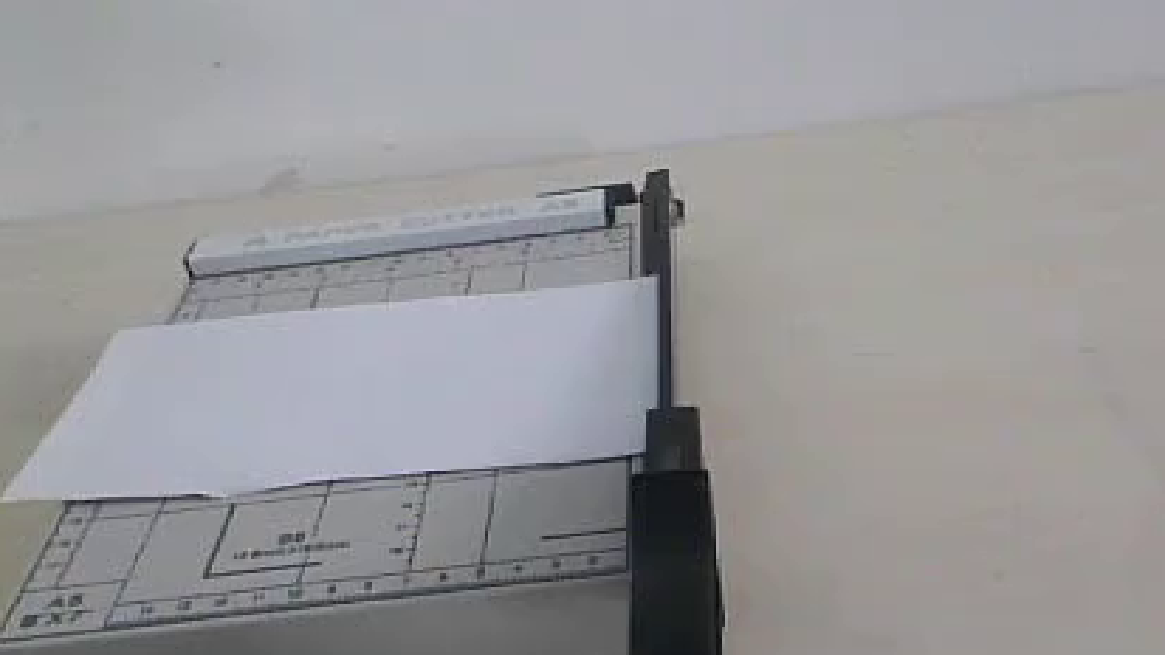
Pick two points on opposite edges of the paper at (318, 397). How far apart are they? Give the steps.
Actual span ≈ 20.0 cm
Opposite edges: (56, 423), (654, 365)
Span in pixels = √((654 − 56)² + (423 − 365)²) = 601 px
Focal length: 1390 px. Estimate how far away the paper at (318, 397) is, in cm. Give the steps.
Depth = focal length × actual span / span in pixels = 1390 × 20.0 / 601 = 46.3 cm
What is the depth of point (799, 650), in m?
0.386
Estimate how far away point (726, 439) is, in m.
0.476
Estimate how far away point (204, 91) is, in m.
0.676
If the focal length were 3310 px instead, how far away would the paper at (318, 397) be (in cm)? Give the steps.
Depth = focal length × actual span / span in pixels = 3310 × 20.0 / 601 = 110.1 cm
